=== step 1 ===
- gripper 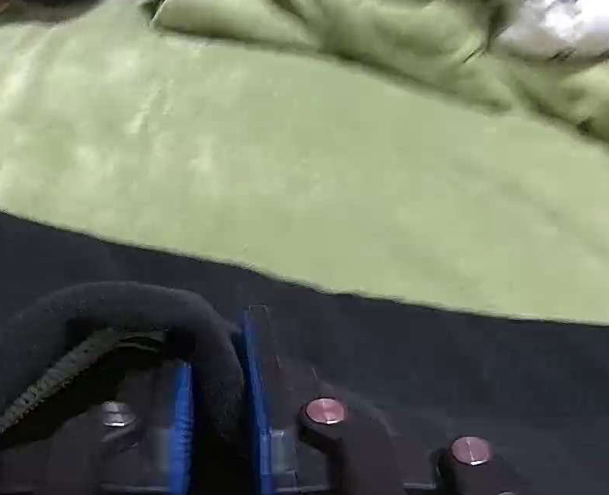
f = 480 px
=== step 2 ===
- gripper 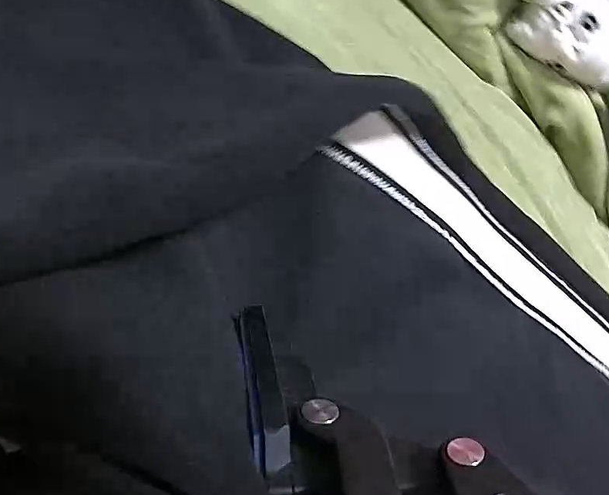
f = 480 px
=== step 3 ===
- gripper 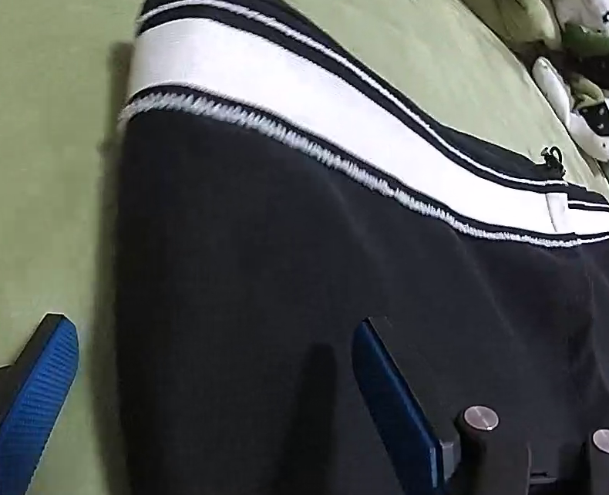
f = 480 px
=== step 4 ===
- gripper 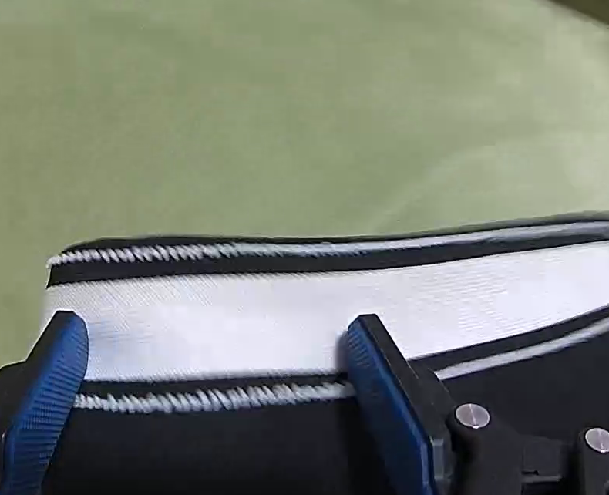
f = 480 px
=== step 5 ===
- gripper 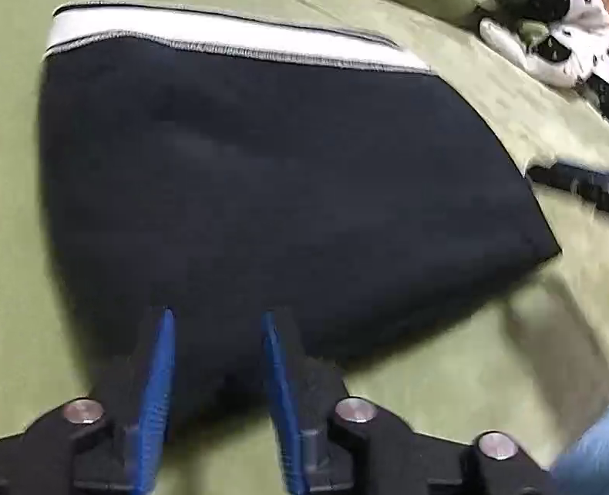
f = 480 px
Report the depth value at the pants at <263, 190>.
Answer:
0.232 meters.
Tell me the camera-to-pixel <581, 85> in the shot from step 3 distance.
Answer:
0.777 meters.
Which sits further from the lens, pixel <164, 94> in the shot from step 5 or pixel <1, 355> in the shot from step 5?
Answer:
Pixel <164, 94> in the shot from step 5.
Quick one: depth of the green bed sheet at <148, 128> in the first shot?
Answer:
0.333 meters.
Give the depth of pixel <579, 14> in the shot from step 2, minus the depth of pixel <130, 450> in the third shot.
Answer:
0.407 meters.
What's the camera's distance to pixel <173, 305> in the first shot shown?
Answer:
0.111 meters.
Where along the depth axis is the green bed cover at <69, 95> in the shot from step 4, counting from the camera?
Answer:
0.211 meters.
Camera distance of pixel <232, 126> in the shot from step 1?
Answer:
0.357 meters.
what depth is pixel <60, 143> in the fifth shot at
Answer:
0.214 meters.
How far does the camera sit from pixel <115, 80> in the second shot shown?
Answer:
0.151 meters.
